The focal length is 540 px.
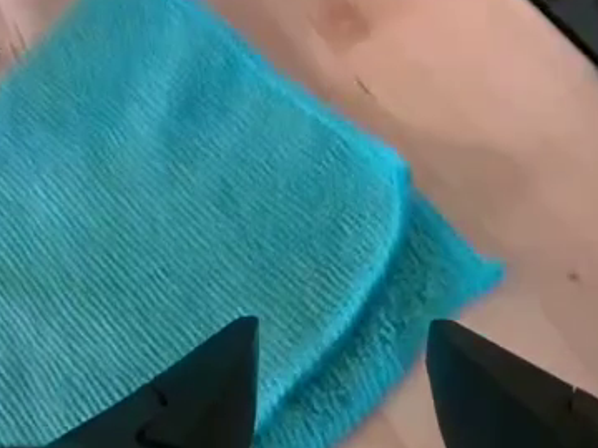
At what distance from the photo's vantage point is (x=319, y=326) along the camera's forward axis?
136 mm

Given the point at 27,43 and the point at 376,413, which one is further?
the point at 27,43

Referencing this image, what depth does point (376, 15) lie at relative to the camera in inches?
6.40

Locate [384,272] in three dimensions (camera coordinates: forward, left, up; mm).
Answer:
(137, -22, -13)

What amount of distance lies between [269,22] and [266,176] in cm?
5.2

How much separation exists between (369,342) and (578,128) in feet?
0.255

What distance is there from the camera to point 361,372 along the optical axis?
0.131 meters

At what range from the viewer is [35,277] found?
162mm

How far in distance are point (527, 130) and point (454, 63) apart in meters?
0.028

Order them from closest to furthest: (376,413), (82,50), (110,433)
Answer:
(110,433), (376,413), (82,50)

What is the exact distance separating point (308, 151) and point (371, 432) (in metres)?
0.077

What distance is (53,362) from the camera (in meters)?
0.151

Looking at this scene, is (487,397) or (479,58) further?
(479,58)

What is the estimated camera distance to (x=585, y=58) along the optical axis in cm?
14.5

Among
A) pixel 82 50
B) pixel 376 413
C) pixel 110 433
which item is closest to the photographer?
pixel 110 433

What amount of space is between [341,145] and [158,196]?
0.183 ft

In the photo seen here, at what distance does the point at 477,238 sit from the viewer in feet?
0.447

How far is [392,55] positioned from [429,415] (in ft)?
0.327

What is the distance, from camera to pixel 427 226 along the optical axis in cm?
14.0

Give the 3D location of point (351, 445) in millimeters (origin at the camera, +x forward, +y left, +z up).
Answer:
(126, -13, -53)

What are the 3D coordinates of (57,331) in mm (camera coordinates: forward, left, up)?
(154, 70, -31)

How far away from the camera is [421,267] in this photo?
0.450 ft

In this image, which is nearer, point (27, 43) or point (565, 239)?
point (565, 239)
